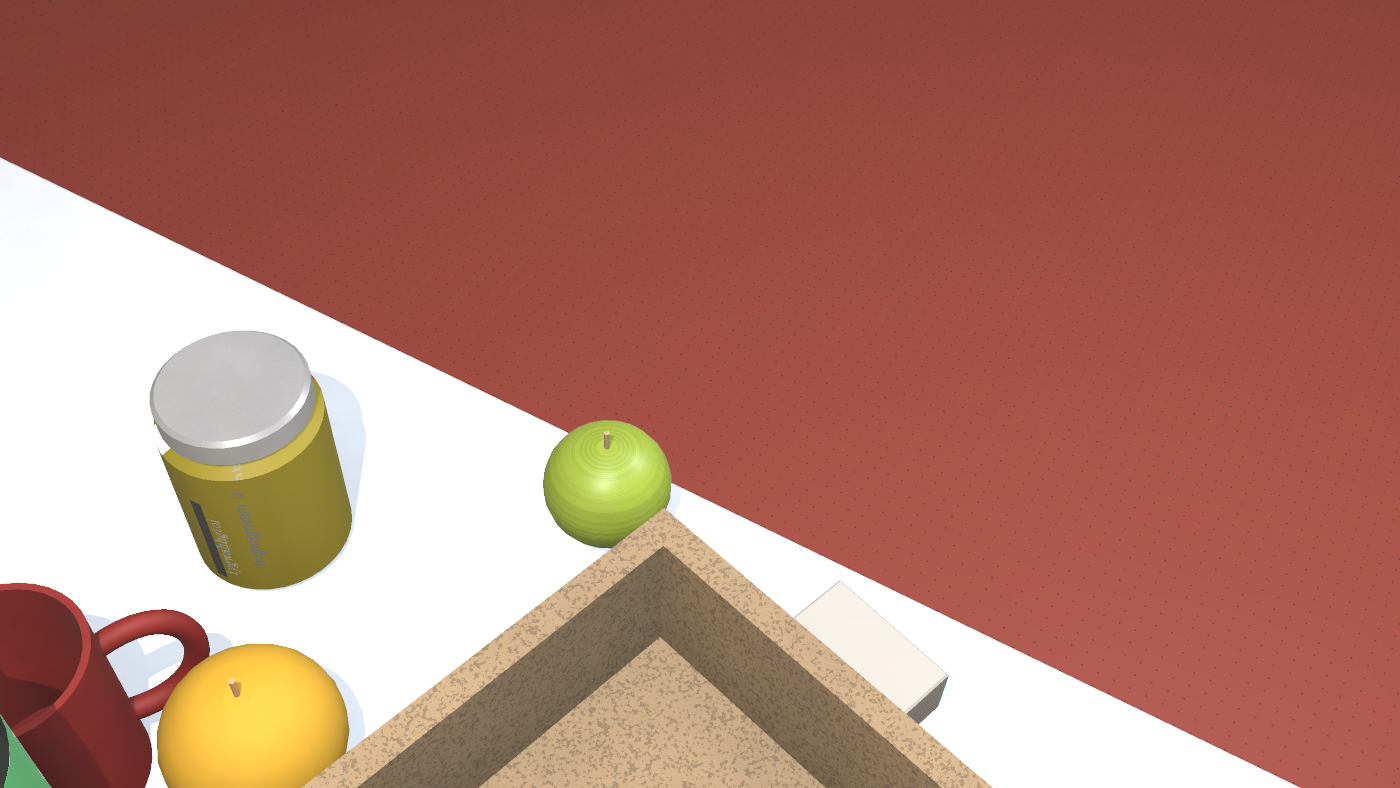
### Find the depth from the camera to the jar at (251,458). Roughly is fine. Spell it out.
Five hundred seventy-eight millimetres.

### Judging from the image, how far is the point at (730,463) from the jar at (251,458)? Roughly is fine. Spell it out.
Nine hundred eighteen millimetres.

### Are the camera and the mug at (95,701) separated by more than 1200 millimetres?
No.

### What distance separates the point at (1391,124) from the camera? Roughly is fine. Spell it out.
One thousand eight hundred eighty-eight millimetres.

